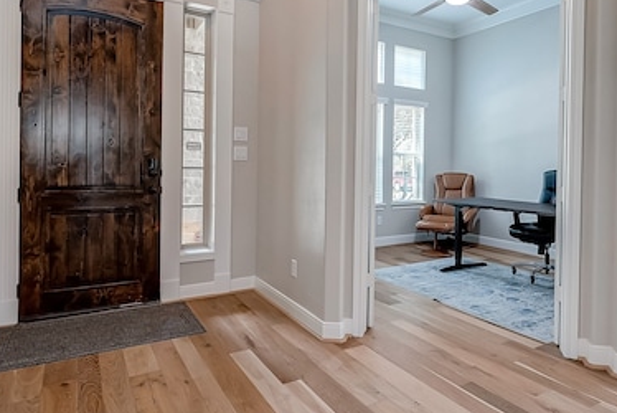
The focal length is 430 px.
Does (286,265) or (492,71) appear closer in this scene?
(286,265)

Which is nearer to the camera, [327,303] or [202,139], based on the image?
[327,303]

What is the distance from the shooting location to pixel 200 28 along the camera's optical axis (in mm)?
3726

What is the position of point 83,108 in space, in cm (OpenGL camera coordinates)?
(-165, 75, -332)

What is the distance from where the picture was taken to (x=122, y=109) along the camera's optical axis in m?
3.44

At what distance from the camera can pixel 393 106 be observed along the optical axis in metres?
6.29

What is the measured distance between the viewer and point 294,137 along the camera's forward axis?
3.28 meters

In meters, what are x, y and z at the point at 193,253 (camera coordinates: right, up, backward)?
(-0.95, -0.38, -3.81)

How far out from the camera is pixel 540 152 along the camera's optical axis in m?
5.44

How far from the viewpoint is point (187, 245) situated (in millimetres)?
3900

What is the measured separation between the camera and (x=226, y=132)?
377 cm

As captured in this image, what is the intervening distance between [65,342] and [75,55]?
6.57ft

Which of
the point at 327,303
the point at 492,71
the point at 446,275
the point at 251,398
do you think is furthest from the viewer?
the point at 492,71

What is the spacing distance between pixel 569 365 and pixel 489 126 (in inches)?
176

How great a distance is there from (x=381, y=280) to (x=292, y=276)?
139 centimetres

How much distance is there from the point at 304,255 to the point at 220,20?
214 centimetres

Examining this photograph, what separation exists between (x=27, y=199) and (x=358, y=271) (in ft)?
7.83

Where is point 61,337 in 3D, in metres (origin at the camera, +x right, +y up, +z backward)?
(-1.56, -0.82, -3.02)

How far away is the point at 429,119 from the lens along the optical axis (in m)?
6.60

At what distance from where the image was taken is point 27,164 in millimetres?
3218

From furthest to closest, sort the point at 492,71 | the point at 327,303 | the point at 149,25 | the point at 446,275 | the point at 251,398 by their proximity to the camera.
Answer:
the point at 492,71 → the point at 446,275 → the point at 149,25 → the point at 327,303 → the point at 251,398

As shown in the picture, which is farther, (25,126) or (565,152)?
(25,126)

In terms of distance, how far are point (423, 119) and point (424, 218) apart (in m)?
1.64
